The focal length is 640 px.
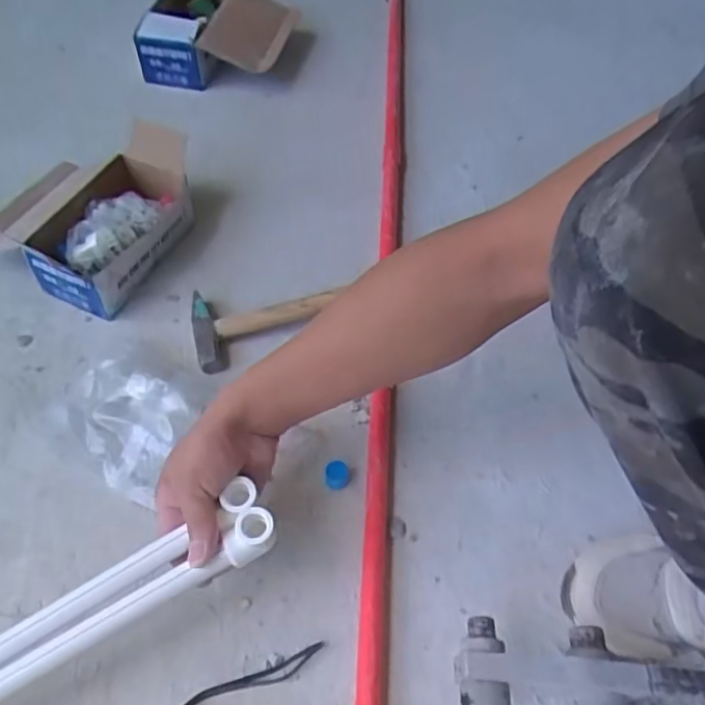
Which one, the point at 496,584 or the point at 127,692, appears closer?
the point at 127,692

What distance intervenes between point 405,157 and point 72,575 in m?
0.632

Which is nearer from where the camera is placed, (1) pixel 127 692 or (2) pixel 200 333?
(1) pixel 127 692

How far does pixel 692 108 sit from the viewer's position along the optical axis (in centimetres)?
24.3

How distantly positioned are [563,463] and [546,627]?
0.530ft

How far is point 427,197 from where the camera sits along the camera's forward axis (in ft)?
2.714

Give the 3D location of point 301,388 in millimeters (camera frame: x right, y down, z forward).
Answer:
(-39, 28, 485)

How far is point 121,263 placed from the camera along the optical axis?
2.305 ft

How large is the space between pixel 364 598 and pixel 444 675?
0.087 metres

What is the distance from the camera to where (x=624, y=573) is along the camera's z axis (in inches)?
20.55

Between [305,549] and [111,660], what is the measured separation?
184 mm

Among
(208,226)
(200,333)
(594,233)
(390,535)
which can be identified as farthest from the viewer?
(208,226)

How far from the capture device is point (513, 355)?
0.683 metres

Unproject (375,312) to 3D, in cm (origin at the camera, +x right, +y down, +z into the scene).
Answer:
(1.6, -2.8, 46.0)

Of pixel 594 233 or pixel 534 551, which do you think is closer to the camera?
pixel 594 233

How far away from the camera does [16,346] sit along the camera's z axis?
2.291 ft

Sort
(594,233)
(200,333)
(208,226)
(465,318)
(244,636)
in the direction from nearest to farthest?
(594,233) → (465,318) → (244,636) → (200,333) → (208,226)

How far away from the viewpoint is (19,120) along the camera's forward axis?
40.15 inches

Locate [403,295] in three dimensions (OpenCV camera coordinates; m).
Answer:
(0.036, -0.040, 0.459)

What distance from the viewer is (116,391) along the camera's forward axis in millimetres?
623

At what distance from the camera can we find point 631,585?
51.5cm

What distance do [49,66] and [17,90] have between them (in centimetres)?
6.3

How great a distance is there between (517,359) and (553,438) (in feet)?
0.300
